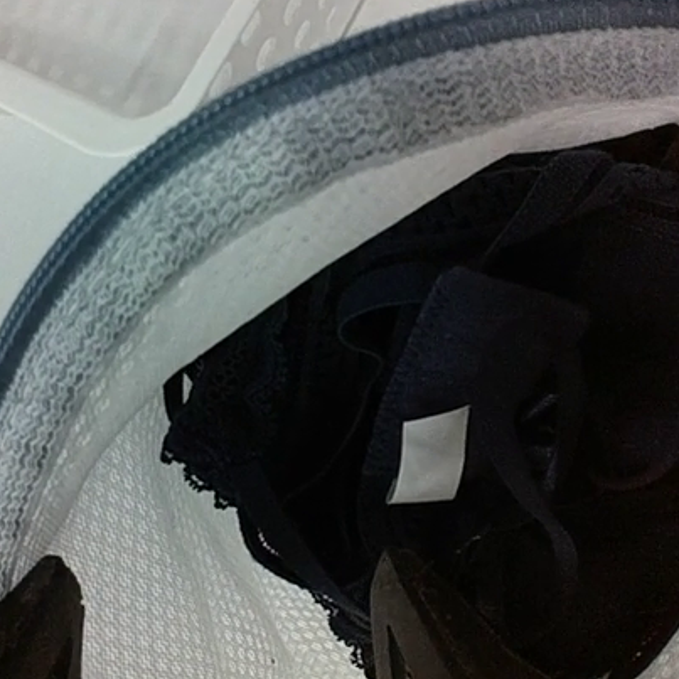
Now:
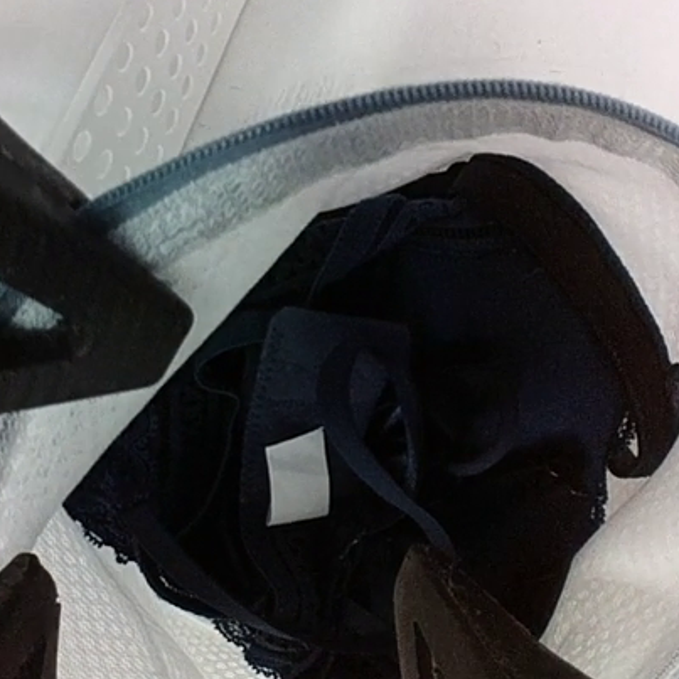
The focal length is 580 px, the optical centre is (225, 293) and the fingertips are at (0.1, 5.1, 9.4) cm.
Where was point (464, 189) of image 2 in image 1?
out of view
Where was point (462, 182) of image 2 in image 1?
out of view
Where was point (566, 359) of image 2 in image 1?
out of view
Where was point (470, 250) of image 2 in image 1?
[676, 235]
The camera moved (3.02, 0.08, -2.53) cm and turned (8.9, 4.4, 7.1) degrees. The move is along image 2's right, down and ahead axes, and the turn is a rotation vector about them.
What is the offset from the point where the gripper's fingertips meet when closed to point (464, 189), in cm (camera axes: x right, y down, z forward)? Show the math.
Match in image 1: out of view, so can't triangulate
Depth by eye ≈ 13.2 cm
Right of the camera ≈ 5.8 cm
Down from the camera ≈ -2.5 cm
From the fingertips = (right, down, depth) - fingertips = (5.8, -2.5, 13.2) - (0.1, 5.1, 9.4) = (5.7, -7.6, 3.8) cm
Between the fingers? no
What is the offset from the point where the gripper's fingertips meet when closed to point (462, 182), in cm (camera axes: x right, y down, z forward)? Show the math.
Match in image 1: out of view, so can't triangulate
Depth by eye ≈ 13.3 cm
Right of the camera ≈ 5.8 cm
Down from the camera ≈ -2.7 cm
From the fingertips = (right, down, depth) - fingertips = (5.8, -2.7, 13.3) - (0.1, 5.1, 9.4) = (5.7, -7.8, 3.9) cm
Between the fingers? no
